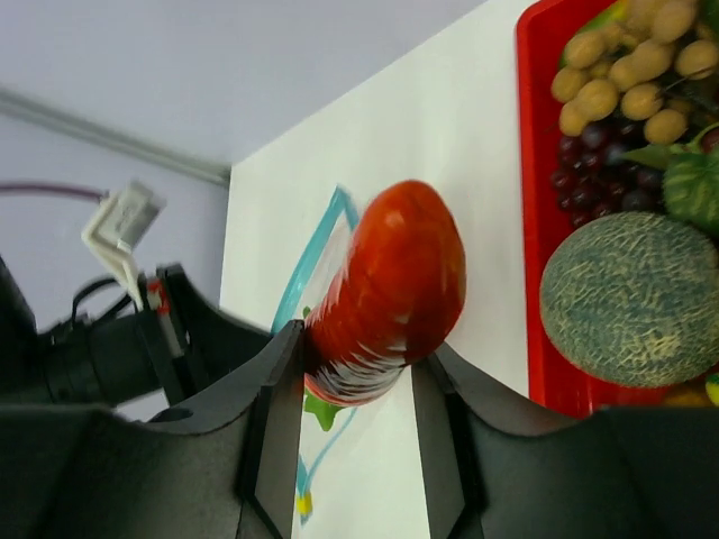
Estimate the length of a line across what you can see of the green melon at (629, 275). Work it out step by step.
Actual span ≈ 11.3 cm
Edges: (629, 212), (629, 386)
Span in the image = 386 - 212 = 174 px
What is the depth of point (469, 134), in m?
0.517
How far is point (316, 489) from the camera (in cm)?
59.3
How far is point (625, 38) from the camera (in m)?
0.316
